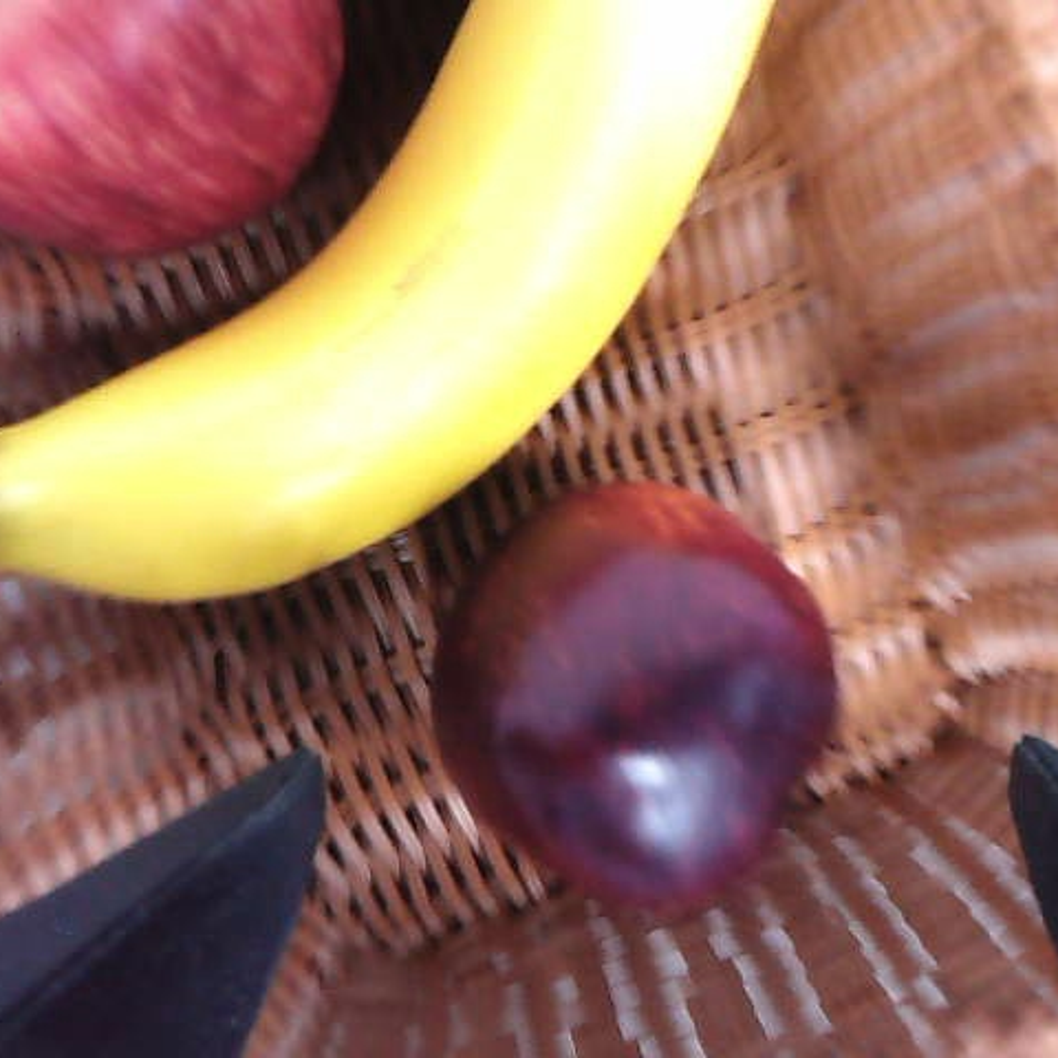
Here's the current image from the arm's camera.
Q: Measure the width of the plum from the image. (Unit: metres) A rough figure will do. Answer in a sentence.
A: To grasp the plum, the gripper must open about 0.06 m.
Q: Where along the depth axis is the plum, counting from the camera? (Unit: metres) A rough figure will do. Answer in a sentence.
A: The estimated depth of the plum from the camera is 0.13 m.
